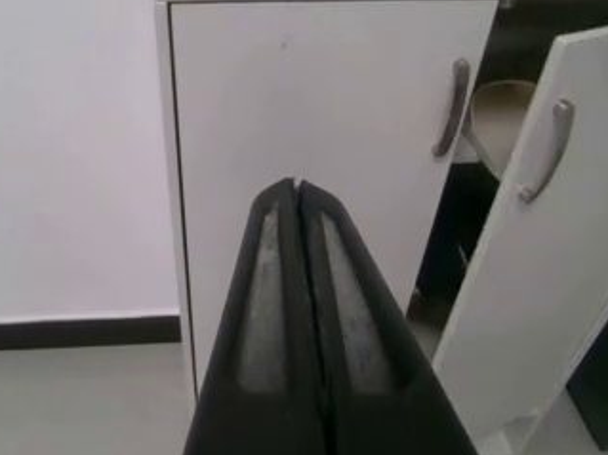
far object the spot at (48,383) vs the spot at (530,343)	the spot at (48,383)
the spot at (340,141) depth (from camera)	60.8 cm
the spot at (284,39) depth estimate	52.0 cm
the spot at (96,370)/the spot at (397,168) closer to camera	the spot at (397,168)
depth reading for the spot at (155,406)	116.9 cm
line length the spot at (530,343) to the spot at (340,141)	43.6 cm
